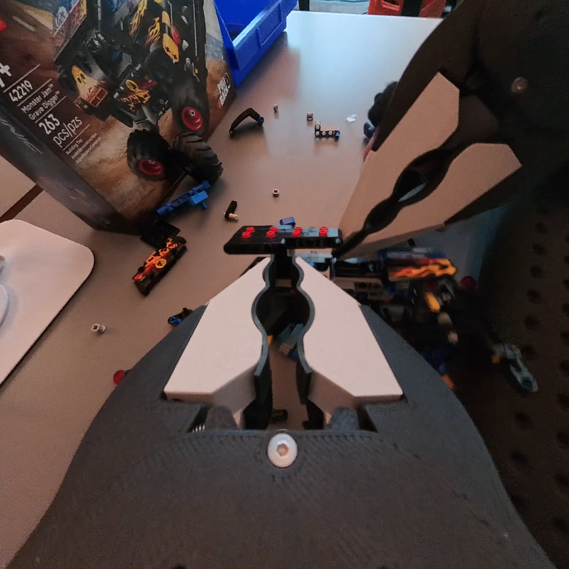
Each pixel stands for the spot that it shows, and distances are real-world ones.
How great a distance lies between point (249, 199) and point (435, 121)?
0.190 metres

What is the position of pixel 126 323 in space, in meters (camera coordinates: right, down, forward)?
(-0.147, 0.036, 0.222)

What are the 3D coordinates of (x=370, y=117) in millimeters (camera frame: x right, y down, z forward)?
(64, -124, 176)

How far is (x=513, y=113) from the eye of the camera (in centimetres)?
11.0

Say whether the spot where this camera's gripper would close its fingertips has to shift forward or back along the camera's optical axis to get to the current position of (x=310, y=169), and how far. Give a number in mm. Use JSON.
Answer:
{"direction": "forward", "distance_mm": 127}

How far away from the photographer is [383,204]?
0.144 meters

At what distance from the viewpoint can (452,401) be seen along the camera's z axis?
6.2cm

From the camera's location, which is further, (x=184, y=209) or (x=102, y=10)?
(x=184, y=209)

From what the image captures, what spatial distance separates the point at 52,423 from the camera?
0.192 meters

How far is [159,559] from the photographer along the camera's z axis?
0.121 feet

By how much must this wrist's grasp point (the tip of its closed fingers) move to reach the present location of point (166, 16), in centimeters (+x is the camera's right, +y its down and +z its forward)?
(-10.9, -23.2, 6.9)

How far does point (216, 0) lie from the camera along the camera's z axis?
1.406 feet

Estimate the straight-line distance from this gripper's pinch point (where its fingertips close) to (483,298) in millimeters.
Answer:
159

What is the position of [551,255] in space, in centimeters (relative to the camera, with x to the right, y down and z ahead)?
(20.7, -2.3, 18.5)

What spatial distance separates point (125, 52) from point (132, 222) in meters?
0.138

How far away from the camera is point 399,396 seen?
2.49 inches

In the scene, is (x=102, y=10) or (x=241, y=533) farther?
(x=102, y=10)

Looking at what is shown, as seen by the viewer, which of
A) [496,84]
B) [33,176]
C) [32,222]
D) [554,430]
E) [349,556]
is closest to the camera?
[349,556]

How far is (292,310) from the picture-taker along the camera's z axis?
17.3 centimetres

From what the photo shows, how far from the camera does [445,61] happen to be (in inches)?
4.30

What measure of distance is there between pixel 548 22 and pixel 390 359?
0.491 ft

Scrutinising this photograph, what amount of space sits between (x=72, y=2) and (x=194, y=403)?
0.264 m

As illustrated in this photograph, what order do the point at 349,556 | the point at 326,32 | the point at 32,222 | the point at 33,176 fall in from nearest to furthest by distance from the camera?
the point at 349,556 → the point at 33,176 → the point at 32,222 → the point at 326,32

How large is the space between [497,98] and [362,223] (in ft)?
0.257

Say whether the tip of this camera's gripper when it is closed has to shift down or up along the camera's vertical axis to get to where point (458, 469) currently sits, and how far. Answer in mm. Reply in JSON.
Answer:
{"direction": "down", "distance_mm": 54}

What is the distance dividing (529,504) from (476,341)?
0.089 metres
